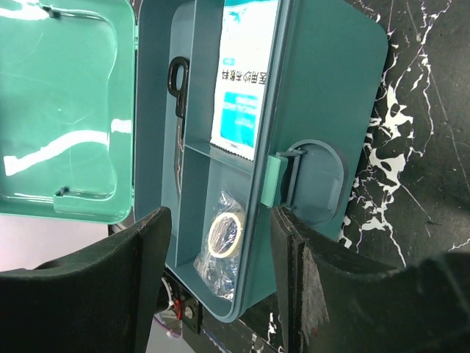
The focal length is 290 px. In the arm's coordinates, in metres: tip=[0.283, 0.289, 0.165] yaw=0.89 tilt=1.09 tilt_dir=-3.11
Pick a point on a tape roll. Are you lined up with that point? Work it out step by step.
Tape roll: pixel (224, 239)
Spot straight below the gripper: (246, 206)
Error right in the image ≈ -0.031 m
Error up in the image ≈ -0.030 m
Image right, in the arm's axes = (cos(yaw), sin(yaw)) = (cos(0.89), sin(0.89)) = (0.629, 0.777)
Image up, in the arm's axes = (-sin(yaw), cos(yaw)) = (-0.777, 0.629)
Move = error right × image right + error up × image up = -0.031 × (0.629, 0.777) + (-0.030) × (-0.777, 0.629) = (0.004, -0.043) m
New position = tip + move = (0.283, 0.289) + (0.004, -0.043) = (0.287, 0.246) m
Distance to move = √(0.004² + (-0.043)²) = 0.043 m
Lined up (within 0.02 m)? 0.043 ≥ 0.02, so no
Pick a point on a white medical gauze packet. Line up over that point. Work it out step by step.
White medical gauze packet: pixel (248, 21)
Spot straight below the gripper: (246, 206)
Error right in the image ≈ -0.022 m
Error up in the image ≈ 0.108 m
Image right, in the arm's axes = (cos(yaw), sin(yaw)) = (cos(0.89), sin(0.89)) = (0.629, 0.777)
Image up, in the arm's axes = (-sin(yaw), cos(yaw)) = (-0.777, 0.629)
Move = error right × image right + error up × image up = -0.022 × (0.629, 0.777) + 0.108 × (-0.777, 0.629) = (-0.098, 0.051) m
New position = tip + move = (0.283, 0.289) + (-0.098, 0.051) = (0.185, 0.340) m
Distance to move = √((-0.098)² + 0.051²) = 0.110 m
Lined up before moving (within 0.02 m)? 0.110 ≥ 0.02, so no
